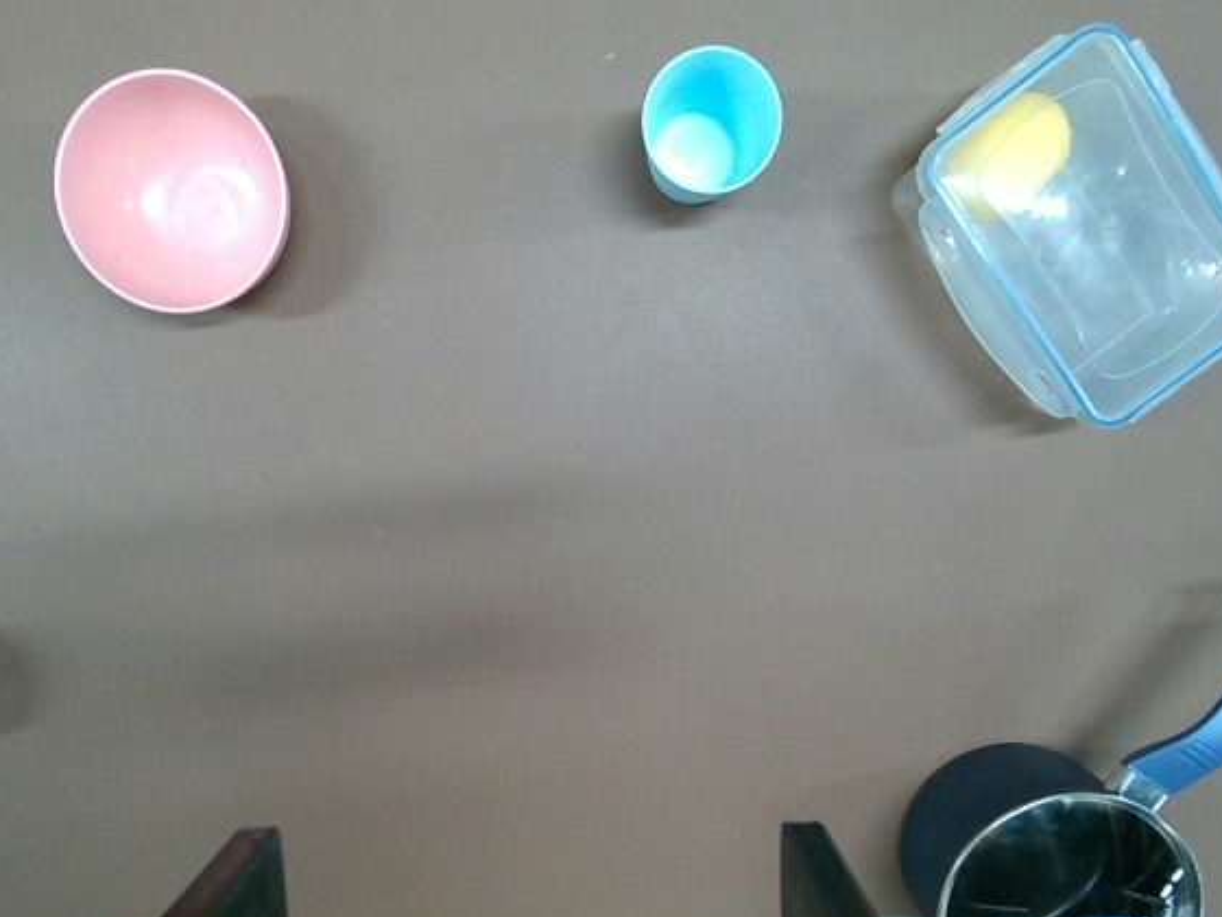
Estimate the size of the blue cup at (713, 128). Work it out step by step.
True size ≈ 8.4 cm
Edge pixels: (695, 48), (728, 191)
Apparent size = √((728 − 695)² + (191 − 48)²) = 147 px
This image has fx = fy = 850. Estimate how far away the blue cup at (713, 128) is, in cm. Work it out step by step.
Depth = focal length × true size ÷ apparent size = 850 × 8.4 ÷ 147 = 48.6 cm
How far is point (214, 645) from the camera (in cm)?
58.8
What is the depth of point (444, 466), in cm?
56.4
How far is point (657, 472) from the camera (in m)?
0.56
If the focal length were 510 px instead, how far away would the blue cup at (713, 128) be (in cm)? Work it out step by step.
Depth = focal length × true size ÷ apparent size = 510 × 8.4 ÷ 147 = 29.1 cm
